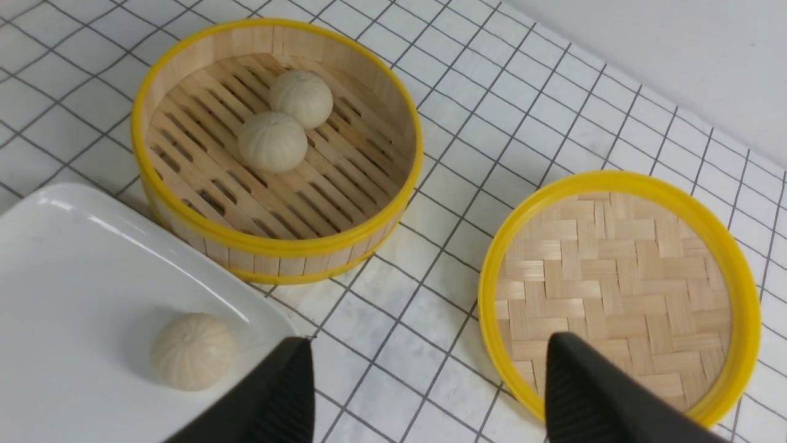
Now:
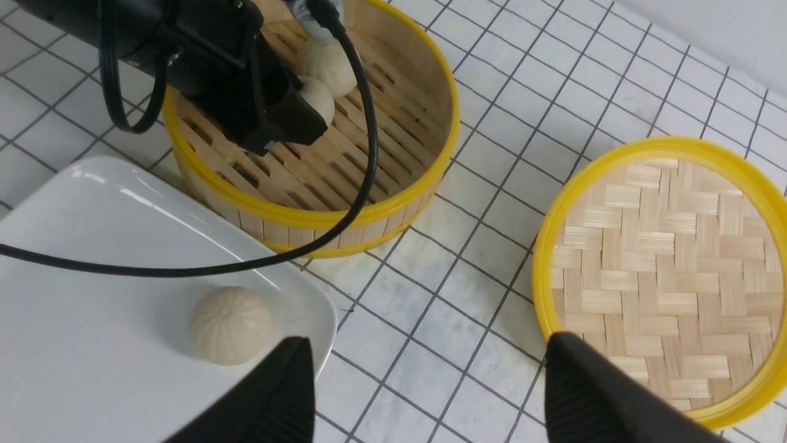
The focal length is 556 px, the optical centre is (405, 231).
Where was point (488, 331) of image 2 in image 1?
[448, 356]
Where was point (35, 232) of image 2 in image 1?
out of view
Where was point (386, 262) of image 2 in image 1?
[350, 289]
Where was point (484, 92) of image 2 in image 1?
[448, 126]
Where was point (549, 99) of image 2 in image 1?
[509, 134]
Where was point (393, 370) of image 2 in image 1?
[355, 395]
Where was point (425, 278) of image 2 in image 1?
[388, 304]
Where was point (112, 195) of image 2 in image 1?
[78, 223]
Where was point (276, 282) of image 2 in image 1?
[240, 308]
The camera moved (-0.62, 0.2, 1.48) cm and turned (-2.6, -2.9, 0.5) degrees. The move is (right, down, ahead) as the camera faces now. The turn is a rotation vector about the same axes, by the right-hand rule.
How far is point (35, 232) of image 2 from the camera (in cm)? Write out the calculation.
Same point in image 1: out of view, so can't triangulate
Depth by eye ≈ 39.3 cm
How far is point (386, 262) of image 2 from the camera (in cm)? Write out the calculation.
Same point in image 1: (350, 289)
Lens distortion: small
Corrected for the turn = (350, 289) rotated by (2.6, 2.9, -0.5) degrees = (379, 264)
Disparity in x = 379 - 386 = -7 px, too small to triangulate
Depth by eye ≈ 43.6 cm
